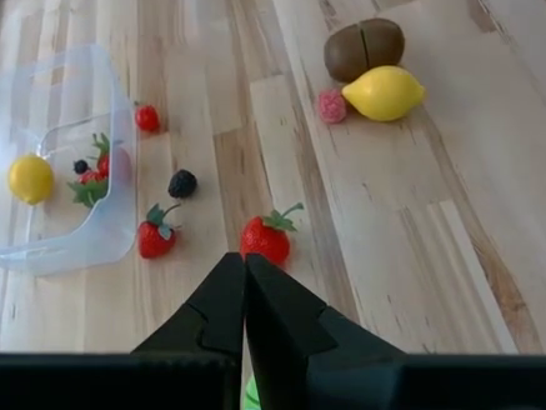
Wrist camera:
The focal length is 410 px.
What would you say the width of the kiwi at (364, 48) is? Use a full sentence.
To grasp the kiwi at (364, 48), the gripper must open about 39 mm.

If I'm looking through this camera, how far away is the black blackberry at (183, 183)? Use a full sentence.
The camera sees the black blackberry at (183, 183) at a depth of 350 mm.

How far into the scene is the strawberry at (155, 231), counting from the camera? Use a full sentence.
From the lens, the strawberry at (155, 231) is about 336 mm away.

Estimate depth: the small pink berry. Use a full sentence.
The estimated depth of the small pink berry from the camera is 341 mm.

